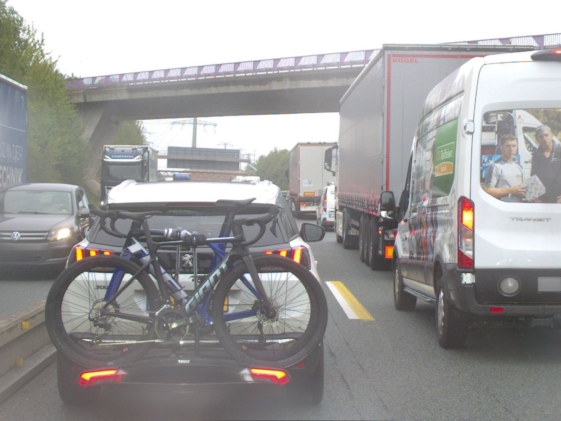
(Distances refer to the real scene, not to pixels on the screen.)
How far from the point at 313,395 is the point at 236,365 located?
0.47 m

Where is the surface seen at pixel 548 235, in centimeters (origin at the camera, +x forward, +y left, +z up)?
(1038, -232, -22)

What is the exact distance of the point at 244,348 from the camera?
22.8ft

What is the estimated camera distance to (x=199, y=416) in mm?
6873

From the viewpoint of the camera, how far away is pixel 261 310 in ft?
23.1

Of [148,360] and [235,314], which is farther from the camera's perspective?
[235,314]

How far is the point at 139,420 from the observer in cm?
684

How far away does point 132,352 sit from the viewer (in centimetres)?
690

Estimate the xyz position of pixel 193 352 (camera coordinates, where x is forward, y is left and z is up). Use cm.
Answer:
(696, 51, -82)

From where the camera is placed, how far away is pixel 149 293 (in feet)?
22.8

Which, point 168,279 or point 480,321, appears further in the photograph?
point 480,321

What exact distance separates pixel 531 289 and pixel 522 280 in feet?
0.34

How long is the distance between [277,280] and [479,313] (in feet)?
11.0

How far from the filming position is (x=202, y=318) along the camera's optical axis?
22.9 feet

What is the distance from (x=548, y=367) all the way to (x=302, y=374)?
4198 millimetres

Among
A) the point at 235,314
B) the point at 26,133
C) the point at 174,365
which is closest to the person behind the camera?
the point at 174,365

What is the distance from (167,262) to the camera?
698cm

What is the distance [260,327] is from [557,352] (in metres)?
3.79

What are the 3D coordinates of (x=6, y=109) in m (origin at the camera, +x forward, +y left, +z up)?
(26.31, 5.98, 2.20)

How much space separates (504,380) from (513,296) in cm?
71

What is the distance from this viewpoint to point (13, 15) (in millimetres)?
61582

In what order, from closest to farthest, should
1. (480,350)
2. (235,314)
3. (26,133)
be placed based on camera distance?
1. (235,314)
2. (480,350)
3. (26,133)

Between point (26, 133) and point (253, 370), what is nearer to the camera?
point (253, 370)
